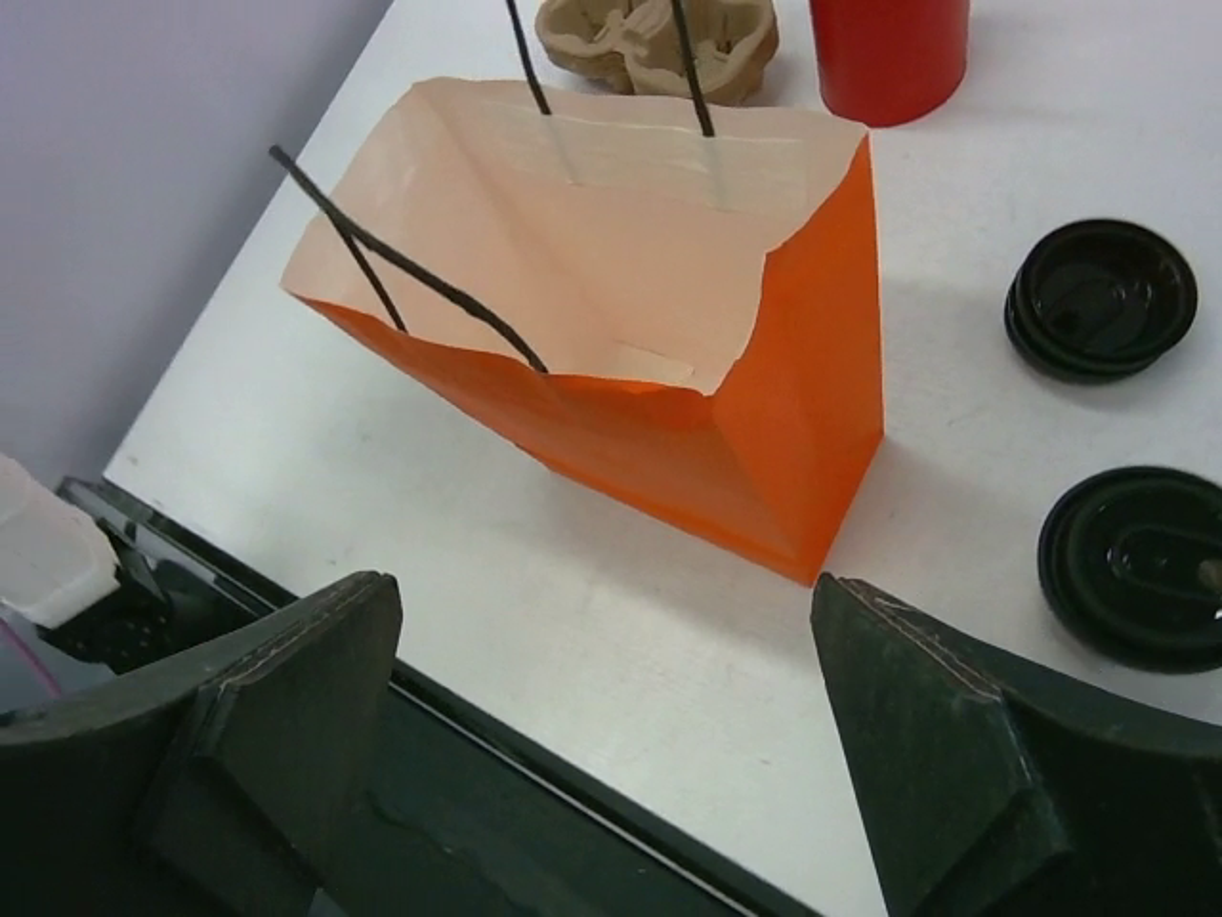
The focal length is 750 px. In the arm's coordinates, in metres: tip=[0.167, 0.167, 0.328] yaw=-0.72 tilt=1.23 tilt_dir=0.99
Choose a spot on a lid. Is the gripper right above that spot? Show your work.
Lid: at (1131, 543)
Where the gripper would land: (795, 661)
Error right in the image ≈ 0.154 m
Error up in the image ≈ 0.038 m
Image right, in the arm's axes = (cos(yaw), sin(yaw)) = (cos(-0.72), sin(-0.72)) = (0.752, -0.659)
Image up, in the arm's axes = (-sin(yaw), cos(yaw)) = (0.659, 0.752)
Move = error right · image right + error up · image up = 0.154 · (0.752, -0.659) + 0.038 · (0.659, 0.752) = (0.141, -0.073) m
Target = tip + move = (0.167, 0.167) + (0.141, -0.073) = (0.308, 0.094) m
Distance to move = √(0.141² + (-0.073)²) = 0.159 m
Lined up (within 0.02 m)? 0.159 ≥ 0.02, so no
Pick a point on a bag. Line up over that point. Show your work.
Bag: at (659, 272)
Where the gripper would land: (795, 661)
Error right in the image ≈ -0.040 m
Error up in the image ≈ 0.191 m
Image right, in the arm's axes = (cos(yaw), sin(yaw)) = (cos(-0.72), sin(-0.72)) = (0.752, -0.659)
Image up, in the arm's axes = (-sin(yaw), cos(yaw)) = (0.659, 0.752)
Move = error right · image right + error up · image up = -0.040 · (0.752, -0.659) + 0.191 · (0.659, 0.752) = (0.096, 0.170) m
Target = tip + move = (0.167, 0.167) + (0.096, 0.170) = (0.263, 0.337) m
Distance to move = √(0.096² + 0.170²) = 0.195 m
Lined up before moving (within 0.02 m)? 0.195 ≥ 0.02, so no
